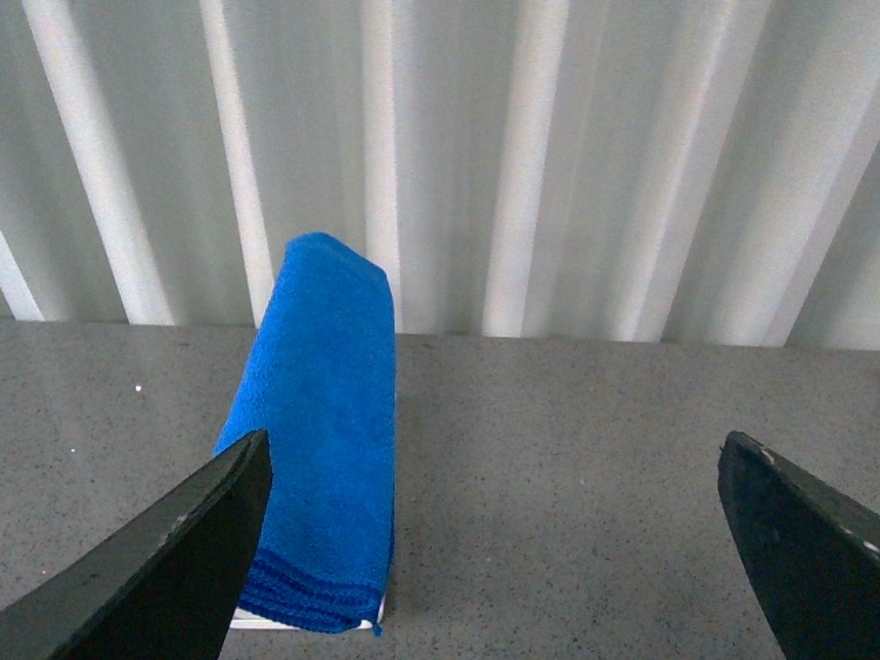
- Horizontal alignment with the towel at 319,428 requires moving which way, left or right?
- left
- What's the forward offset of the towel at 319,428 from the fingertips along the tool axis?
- approx. 15.1 centimeters
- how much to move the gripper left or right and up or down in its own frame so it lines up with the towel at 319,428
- left 7.2 centimeters and down 11.8 centimeters
